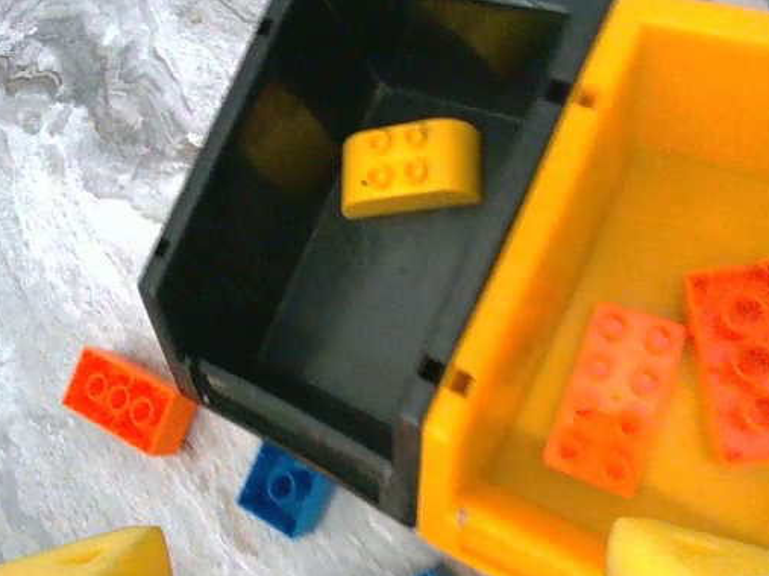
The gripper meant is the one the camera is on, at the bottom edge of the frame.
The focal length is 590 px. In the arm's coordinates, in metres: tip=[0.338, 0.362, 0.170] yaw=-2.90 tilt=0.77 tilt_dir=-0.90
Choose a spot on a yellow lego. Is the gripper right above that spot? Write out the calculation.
Yellow lego: pixel (417, 165)
Going straight down, the gripper lands at: (512, 510)
Offset right in the picture ~ -0.032 m
Offset up in the picture ~ 0.136 m
Picture right, in the arm's axes = (cos(yaw), sin(yaw)) = (cos(-2.90), sin(-2.90)) = (-0.971, -0.239)
Picture up, in the arm's axes = (-sin(yaw), cos(yaw)) = (0.239, -0.971)
Move = offset right * picture right + offset up * picture up = -0.032 * (-0.971, -0.239) + 0.136 * (0.239, -0.971) = (0.064, -0.124) m
New position = tip + move = (0.338, 0.362) + (0.064, -0.124) = (0.402, 0.238) m
Distance to move = sqrt(0.064**2 + (-0.124)**2) = 0.140 m
Lined up (within 0.02 m)? 0.140 >= 0.02, so no
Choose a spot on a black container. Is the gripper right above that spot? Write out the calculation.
Black container: pixel (307, 322)
Going straight down, the gripper lands at: (512, 510)
Offset right in the picture ~ -0.095 m
Offset up in the picture ~ 0.081 m
Picture right, in the arm's axes = (cos(yaw), sin(yaw)) = (cos(-2.90), sin(-2.90)) = (-0.971, -0.239)
Picture up, in the arm's axes = (-sin(yaw), cos(yaw)) = (0.239, -0.971)
Move = offset right * picture right + offset up * picture up = -0.095 * (-0.971, -0.239) + 0.081 * (0.239, -0.971) = (0.112, -0.056) m
New position = tip + move = (0.338, 0.362) + (0.112, -0.056) = (0.450, 0.306) m
Distance to move = sqrt(0.112**2 + (-0.056)**2) = 0.125 m
Lined up (within 0.02 m)? 0.125 >= 0.02, so no
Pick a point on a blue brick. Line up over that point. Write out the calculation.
Blue brick: pixel (285, 493)
Going straight down, the gripper lands at: (512, 510)
Offset right in the picture ~ -0.100 m
Offset up in the picture ~ 0.005 m
Picture right, in the arm's axes = (cos(yaw), sin(yaw)) = (cos(-2.90), sin(-2.90)) = (-0.971, -0.239)
Picture up, in the arm's axes = (-sin(yaw), cos(yaw)) = (0.239, -0.971)
Move = offset right * picture right + offset up * picture up = -0.100 * (-0.971, -0.239) + 0.005 * (0.239, -0.971) = (0.098, 0.019) m
New position = tip + move = (0.338, 0.362) + (0.098, 0.019) = (0.436, 0.381) m
Distance to move = sqrt(0.098**2 + 0.019**2) = 0.100 m
Lined up before the move (within 0.02 m)? 0.100 >= 0.02, so no
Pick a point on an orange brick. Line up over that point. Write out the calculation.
Orange brick: pixel (117, 394)
Going straight down, the gripper lands at: (512, 510)
Offset right in the picture ~ -0.191 m
Offset up in the picture ~ 0.051 m
Picture right, in the arm's axes = (cos(yaw), sin(yaw)) = (cos(-2.90), sin(-2.90)) = (-0.971, -0.239)
Picture up, in the arm's axes = (-sin(yaw), cos(yaw)) = (0.239, -0.971)
Move = offset right * picture right + offset up * picture up = -0.191 * (-0.971, -0.239) + 0.051 * (0.239, -0.971) = (0.198, -0.004) m
New position = tip + move = (0.338, 0.362) + (0.198, -0.004) = (0.536, 0.358) m
Distance to move = sqrt(0.198**2 + (-0.004)**2) = 0.198 m
Lined up before the move (within 0.02 m)? 0.198 >= 0.02, so no
